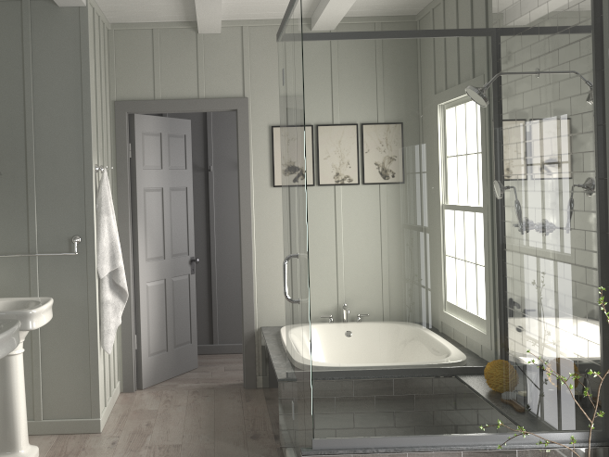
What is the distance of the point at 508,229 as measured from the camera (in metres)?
3.42

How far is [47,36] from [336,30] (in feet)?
7.98

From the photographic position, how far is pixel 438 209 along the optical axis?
3383 millimetres

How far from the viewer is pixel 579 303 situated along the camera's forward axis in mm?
3462

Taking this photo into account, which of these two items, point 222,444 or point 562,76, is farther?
point 222,444

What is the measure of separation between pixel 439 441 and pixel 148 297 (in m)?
3.36

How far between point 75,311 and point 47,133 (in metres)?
1.14

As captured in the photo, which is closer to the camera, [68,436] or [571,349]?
[571,349]

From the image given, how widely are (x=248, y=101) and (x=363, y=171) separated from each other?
116 inches

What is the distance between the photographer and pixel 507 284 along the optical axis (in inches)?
135

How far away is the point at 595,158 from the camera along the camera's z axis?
3.44 meters

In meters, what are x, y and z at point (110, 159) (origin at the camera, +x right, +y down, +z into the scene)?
(-1.44, -0.51, 5.99)

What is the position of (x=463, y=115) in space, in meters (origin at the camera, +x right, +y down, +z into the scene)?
(0.64, -0.46, 3.37)

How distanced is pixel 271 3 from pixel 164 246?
2104mm

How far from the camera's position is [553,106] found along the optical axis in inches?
134

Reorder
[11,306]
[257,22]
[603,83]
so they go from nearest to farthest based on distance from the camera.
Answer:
[603,83]
[11,306]
[257,22]

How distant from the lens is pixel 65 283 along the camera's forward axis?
505 centimetres

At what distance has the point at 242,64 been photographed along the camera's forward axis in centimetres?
612

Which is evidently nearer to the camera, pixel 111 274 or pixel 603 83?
pixel 603 83

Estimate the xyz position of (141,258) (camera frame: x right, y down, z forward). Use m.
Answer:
(-1.24, 0.23, 6.17)

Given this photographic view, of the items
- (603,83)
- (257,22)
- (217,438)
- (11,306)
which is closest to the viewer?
(603,83)

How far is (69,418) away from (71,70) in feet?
7.18

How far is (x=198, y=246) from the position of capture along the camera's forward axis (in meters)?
7.45
